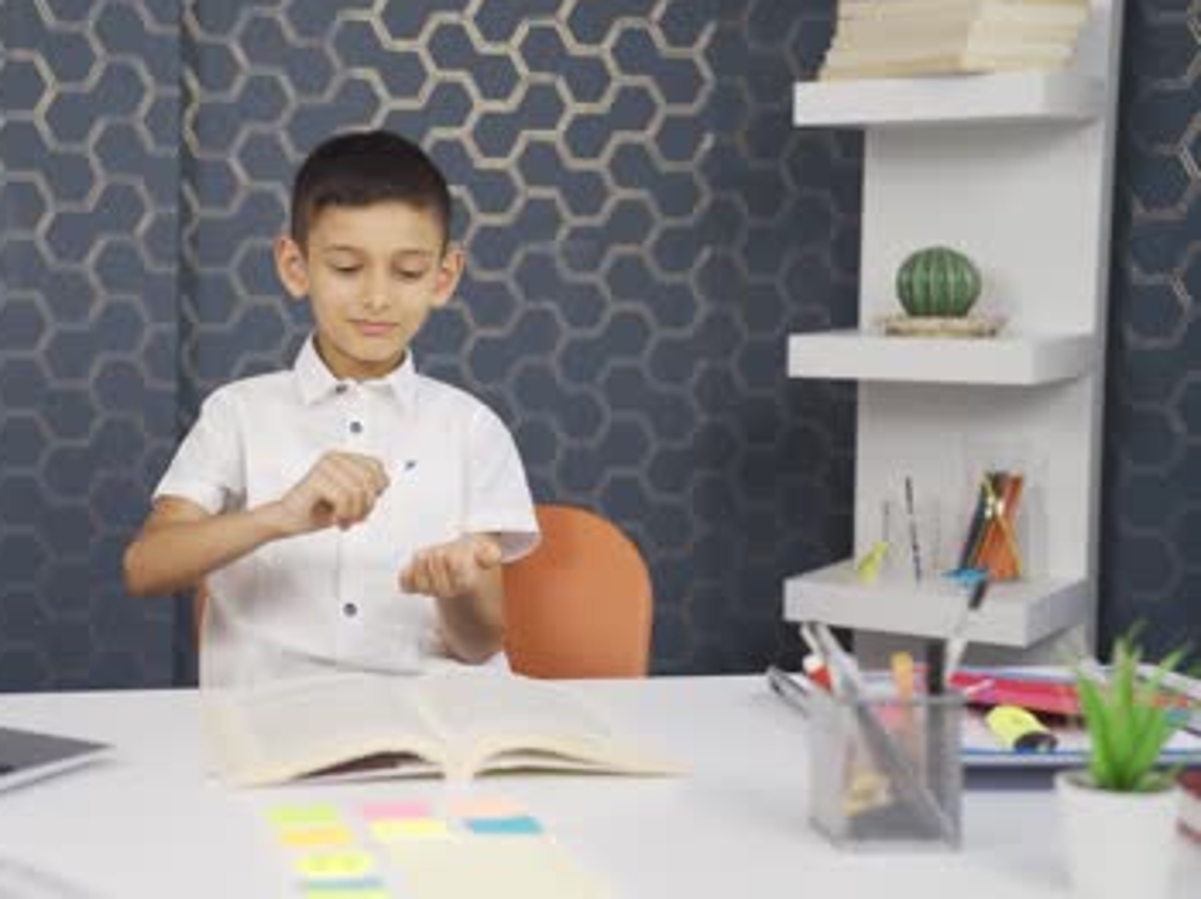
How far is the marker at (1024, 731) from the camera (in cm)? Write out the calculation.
Edges: (996, 705), (1046, 752)
Actual span across the line of sight ~ 5.1 cm
Span in the image = sqrt((1046 - 996)**2 + (752 - 705)**2) = 69 px
Focal length ~ 2040 px
Depth = focal length * actual span / span in the image = 2040 * 5.1 / 69 = 150.8 cm
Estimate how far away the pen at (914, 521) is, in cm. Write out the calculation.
Edges: (907, 475), (918, 579)
Actual span across the line of sight ~ 15.1 cm
Span in the image = sqrt((918 - 907)**2 + (579 - 475)**2) = 105 px
Depth = focal length * actual span / span in the image = 2040 * 15.1 / 105 = 293.4 cm
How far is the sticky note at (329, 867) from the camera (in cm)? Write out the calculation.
Edges: (293, 868), (375, 862)
Actual span across the line of sight ~ 5.1 cm
Span in the image = sqrt((375 - 293)**2 + (868 - 862)**2) = 82 px
Depth = focal length * actual span / span in the image = 2040 * 5.1 / 82 = 126.9 cm
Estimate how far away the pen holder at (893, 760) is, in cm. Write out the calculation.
Edges: (808, 769), (962, 769)
Actual span across the line of sight ~ 9.8 cm
Span in the image = 962 - 808 = 154 px
Depth = focal length * actual span / span in the image = 2040 * 9.8 / 154 = 129.8 cm
